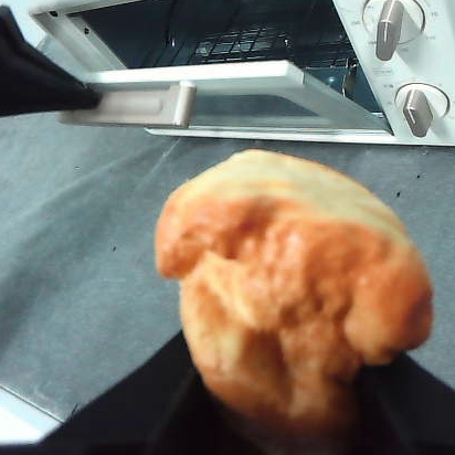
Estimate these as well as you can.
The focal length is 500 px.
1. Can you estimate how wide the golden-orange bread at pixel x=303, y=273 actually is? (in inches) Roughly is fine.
Roughly 2 inches
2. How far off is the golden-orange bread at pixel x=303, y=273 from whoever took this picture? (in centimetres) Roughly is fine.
Roughly 8 centimetres
